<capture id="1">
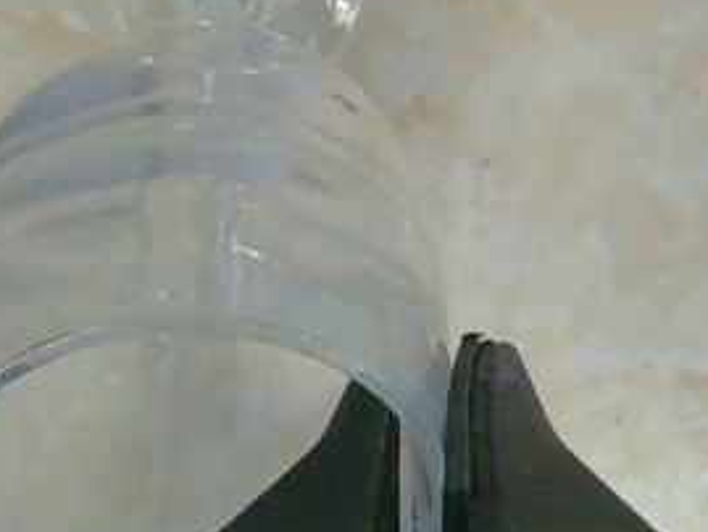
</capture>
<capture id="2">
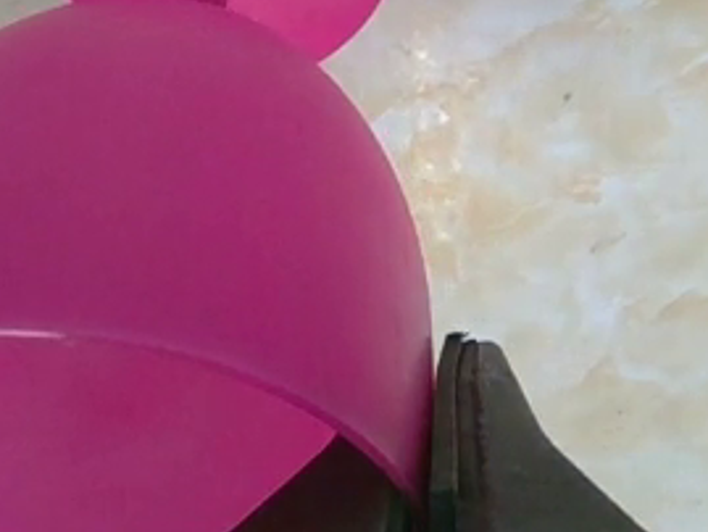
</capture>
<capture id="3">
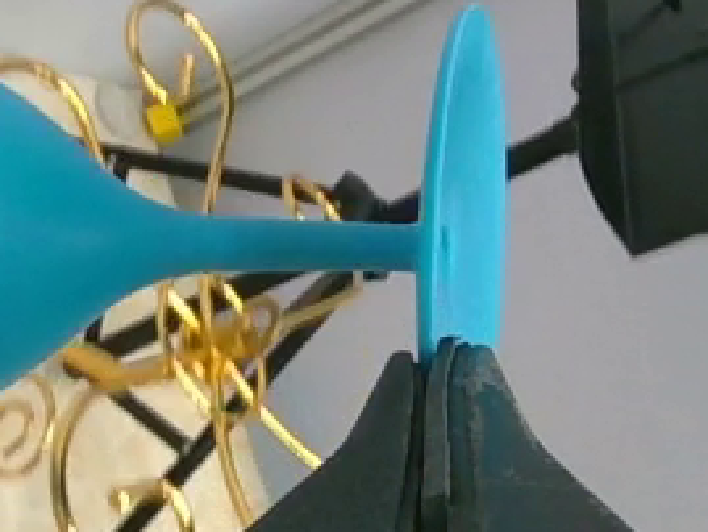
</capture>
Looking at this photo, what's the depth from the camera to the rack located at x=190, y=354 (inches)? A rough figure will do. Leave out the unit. 16
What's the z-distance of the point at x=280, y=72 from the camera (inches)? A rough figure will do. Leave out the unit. 41
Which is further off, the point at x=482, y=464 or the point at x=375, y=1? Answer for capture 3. point at x=375, y=1
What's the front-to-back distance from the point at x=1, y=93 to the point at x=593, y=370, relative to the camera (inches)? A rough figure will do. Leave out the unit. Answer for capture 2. 8
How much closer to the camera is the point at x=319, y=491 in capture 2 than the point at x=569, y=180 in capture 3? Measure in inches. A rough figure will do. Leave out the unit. 33
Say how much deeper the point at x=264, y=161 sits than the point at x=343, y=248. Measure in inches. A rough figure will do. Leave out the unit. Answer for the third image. 35
